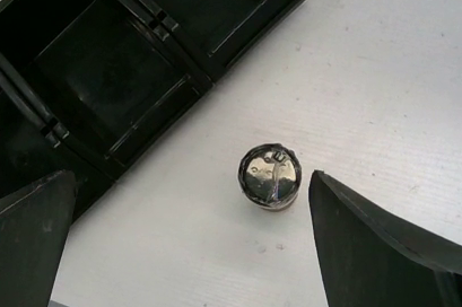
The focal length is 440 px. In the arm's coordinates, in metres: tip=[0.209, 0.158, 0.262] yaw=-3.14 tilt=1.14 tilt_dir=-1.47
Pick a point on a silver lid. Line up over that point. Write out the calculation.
Silver lid: pixel (270, 169)
Spot straight below the gripper: (258, 221)
Gap right in the picture ≈ 0.018 m
Gap up in the picture ≈ 0.027 m
Picture right, in the arm's axes = (cos(yaw), sin(yaw)) = (cos(-3.14), sin(-3.14)) = (-1.000, -0.002)
Picture up, in the arm's axes = (-sin(yaw), cos(yaw)) = (0.002, -1.000)
Move = gap right × picture right + gap up × picture up = 0.018 × (-1.000, -0.002) + 0.027 × (0.002, -1.000) = (-0.018, -0.027) m
New position = tip + move = (0.209, 0.158) + (-0.018, -0.027) = (0.191, 0.131) m
Distance to move = √((-0.018)² + (-0.027)²) = 0.032 m
Lined up before moving (within 0.02 m)? 0.032 ≥ 0.02, so no
